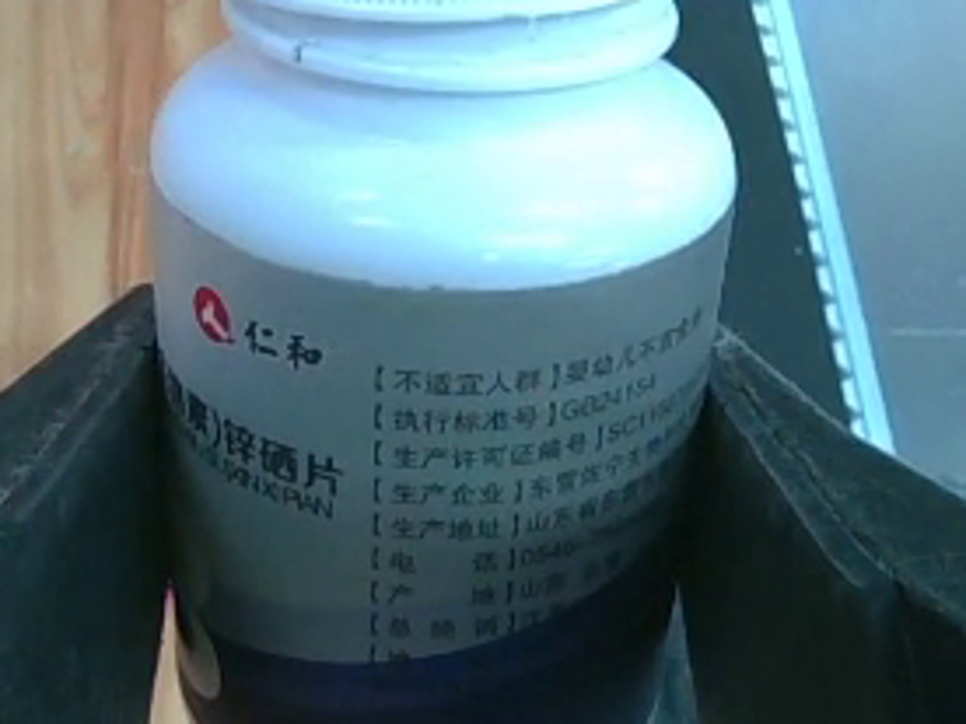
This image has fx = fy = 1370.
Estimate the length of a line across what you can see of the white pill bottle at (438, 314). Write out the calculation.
True span ≈ 4.5 cm
Endpoints: (159, 314), (715, 314)
Apparent span = 715 - 159 = 556 px
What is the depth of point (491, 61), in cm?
9.6
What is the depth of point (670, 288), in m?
0.10
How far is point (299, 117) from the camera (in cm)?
10.0
